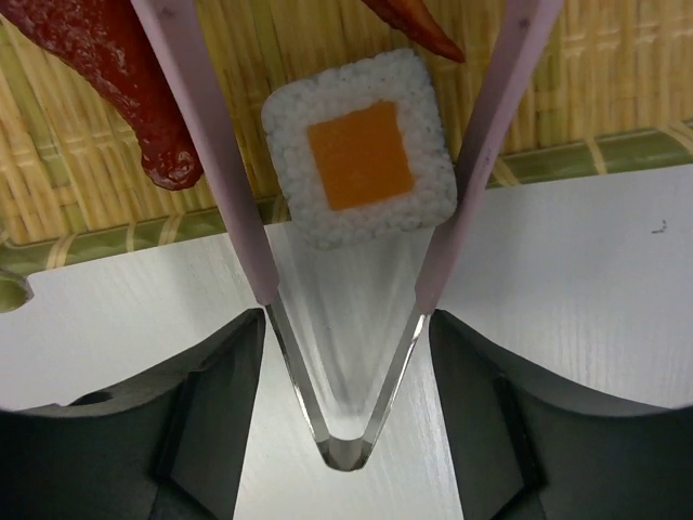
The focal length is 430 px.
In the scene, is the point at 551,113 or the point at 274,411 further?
the point at 274,411

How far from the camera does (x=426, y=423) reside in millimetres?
185

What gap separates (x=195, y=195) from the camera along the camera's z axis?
0.126 meters

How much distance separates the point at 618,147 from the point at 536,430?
0.256ft

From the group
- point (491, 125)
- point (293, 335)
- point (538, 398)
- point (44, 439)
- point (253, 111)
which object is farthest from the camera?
point (293, 335)

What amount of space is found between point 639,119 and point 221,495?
138 mm

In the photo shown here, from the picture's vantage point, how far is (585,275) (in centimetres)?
14.6

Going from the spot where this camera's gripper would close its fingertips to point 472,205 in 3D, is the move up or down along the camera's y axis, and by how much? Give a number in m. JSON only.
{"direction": "up", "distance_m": 0.035}

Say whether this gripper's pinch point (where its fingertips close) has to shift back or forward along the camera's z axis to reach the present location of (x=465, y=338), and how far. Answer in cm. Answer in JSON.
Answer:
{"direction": "back", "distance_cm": 3.7}

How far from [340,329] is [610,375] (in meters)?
0.110

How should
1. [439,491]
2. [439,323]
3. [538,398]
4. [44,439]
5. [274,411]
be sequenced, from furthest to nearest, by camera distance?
[439,491] > [274,411] > [439,323] > [538,398] > [44,439]

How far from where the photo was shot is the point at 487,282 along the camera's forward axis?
0.149 m

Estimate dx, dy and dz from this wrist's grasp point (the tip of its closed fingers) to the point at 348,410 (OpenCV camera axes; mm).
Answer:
(1, 43, 33)

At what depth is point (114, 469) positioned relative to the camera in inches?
2.26

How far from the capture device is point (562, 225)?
138 mm

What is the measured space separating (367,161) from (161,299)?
0.102 metres

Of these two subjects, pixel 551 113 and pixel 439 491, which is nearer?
pixel 551 113

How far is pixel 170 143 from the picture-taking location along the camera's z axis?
102 millimetres

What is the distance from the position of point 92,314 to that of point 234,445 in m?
0.089

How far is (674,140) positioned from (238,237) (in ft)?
0.358

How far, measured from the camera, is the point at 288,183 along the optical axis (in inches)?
3.90

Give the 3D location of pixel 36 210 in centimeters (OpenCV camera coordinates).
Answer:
(-9.1, -1.6, 12.2)

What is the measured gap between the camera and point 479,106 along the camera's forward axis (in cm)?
10.4

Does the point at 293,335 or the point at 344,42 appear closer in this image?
the point at 344,42

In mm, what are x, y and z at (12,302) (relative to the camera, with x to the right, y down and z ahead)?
(-99, 11, 122)

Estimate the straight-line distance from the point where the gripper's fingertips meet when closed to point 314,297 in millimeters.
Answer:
15

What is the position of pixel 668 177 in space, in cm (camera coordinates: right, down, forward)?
(9.7, -2.7, 12.8)
